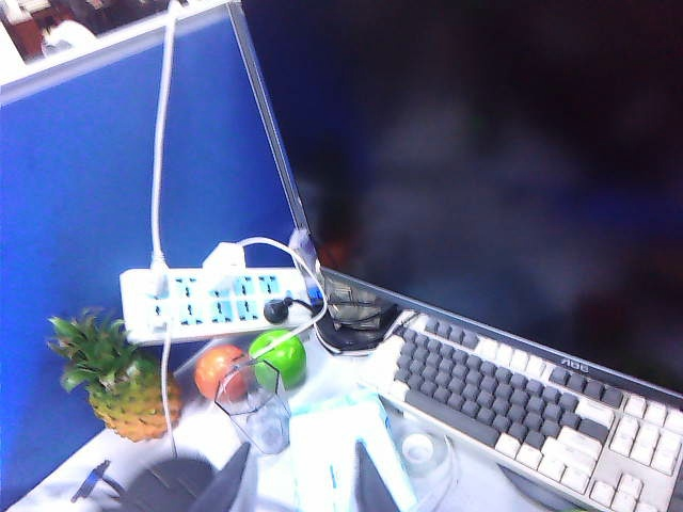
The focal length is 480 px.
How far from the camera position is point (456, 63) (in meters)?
0.322

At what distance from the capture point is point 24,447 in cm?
60.7

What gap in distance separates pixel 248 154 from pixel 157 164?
16.6cm

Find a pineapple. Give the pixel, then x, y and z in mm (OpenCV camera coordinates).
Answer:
(117, 385), at (-282, 161, 598)

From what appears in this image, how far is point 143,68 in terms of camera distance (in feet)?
1.885

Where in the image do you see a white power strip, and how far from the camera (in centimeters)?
[212, 303], 68.8 centimeters

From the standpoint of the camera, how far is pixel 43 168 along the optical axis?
0.522m

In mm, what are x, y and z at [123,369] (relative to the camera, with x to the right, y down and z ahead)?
(-277, 142, 602)

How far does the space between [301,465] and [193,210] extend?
37.3 cm

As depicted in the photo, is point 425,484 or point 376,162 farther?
point 425,484

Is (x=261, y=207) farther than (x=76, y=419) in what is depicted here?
Yes

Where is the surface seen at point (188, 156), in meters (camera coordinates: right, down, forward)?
(-0.216, -0.133, 0.659)

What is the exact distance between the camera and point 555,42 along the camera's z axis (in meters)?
0.277

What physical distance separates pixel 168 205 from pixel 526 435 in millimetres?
528

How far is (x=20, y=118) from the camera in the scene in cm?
49.4

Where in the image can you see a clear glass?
(255, 406)

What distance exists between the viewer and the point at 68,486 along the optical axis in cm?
63.8

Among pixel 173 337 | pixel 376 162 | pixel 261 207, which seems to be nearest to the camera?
pixel 376 162

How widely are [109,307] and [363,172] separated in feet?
1.327

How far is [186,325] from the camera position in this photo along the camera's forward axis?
65.5 centimetres
